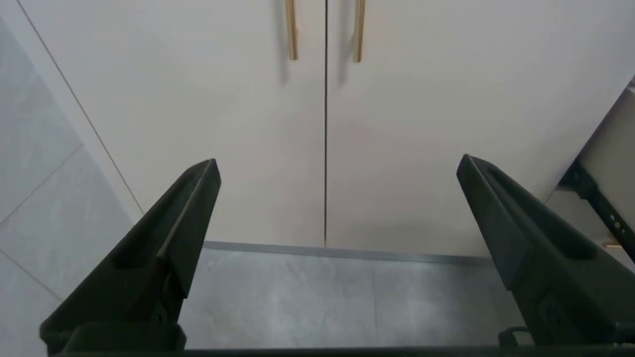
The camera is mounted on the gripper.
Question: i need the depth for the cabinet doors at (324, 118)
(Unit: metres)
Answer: 0.491 m

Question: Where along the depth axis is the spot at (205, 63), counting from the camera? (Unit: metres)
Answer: 0.443 m

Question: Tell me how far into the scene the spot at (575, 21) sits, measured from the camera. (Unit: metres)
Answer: 0.368 m

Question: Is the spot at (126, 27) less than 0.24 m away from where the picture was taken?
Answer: no

